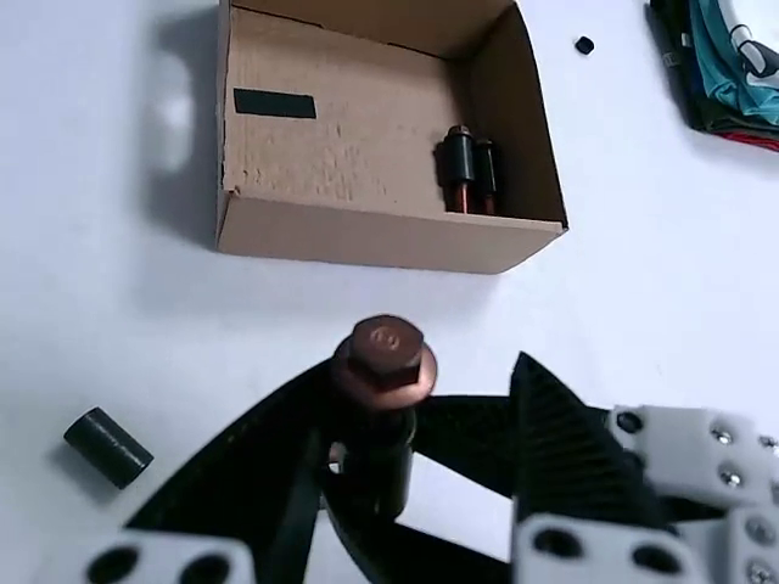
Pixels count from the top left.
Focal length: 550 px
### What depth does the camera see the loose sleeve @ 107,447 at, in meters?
0.231 m

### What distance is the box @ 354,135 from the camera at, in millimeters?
366 mm

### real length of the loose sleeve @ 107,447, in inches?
1.4 in

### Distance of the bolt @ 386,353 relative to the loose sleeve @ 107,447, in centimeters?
17.7 cm

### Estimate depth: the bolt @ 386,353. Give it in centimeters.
11.0 cm

